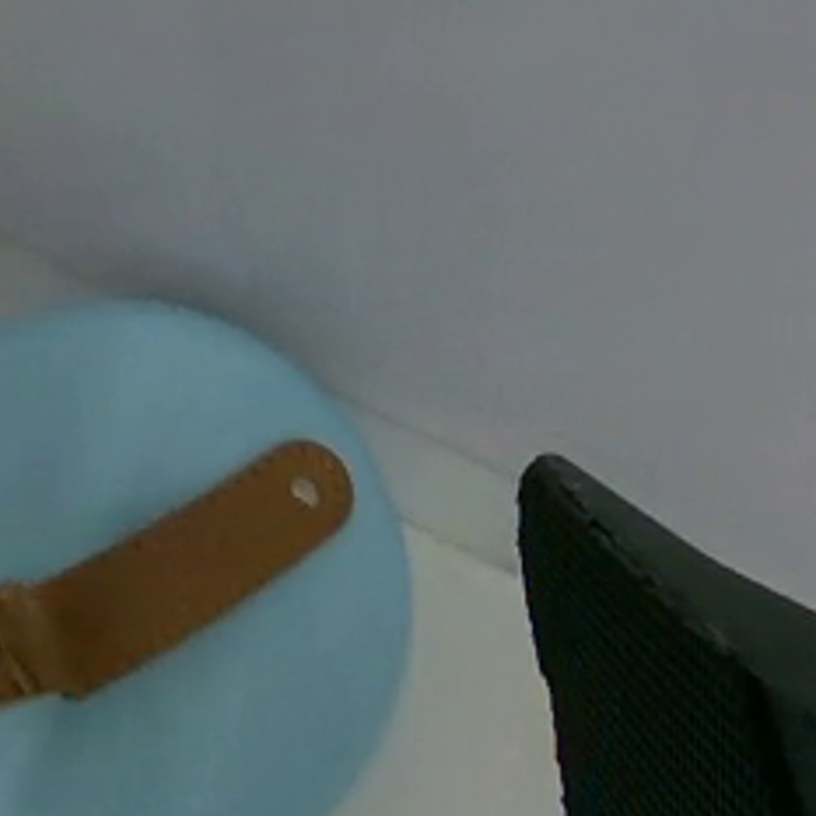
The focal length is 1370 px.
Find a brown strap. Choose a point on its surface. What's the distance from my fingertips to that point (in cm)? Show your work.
Where the fingertips would meet: at (215, 494), depth ~ 14.9 cm
Brown strap: at (68, 632), depth ~ 21.8 cm
Forward = object depth - fingertip depth = 21.8 - 14.9 = 6.9 cm
Right of the fingertips ~ -2.3 cm
Down from the fingertips ~ 3.1 cm
Straight-line distance = sqrt(forward**2 + right**2 + down**2) = sqrt(6.9**2 + (-2.3)**2 + 3.1**2) = 7.9 cm
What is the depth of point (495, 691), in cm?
27.4
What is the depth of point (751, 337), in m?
0.24
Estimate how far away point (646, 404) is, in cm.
27.0
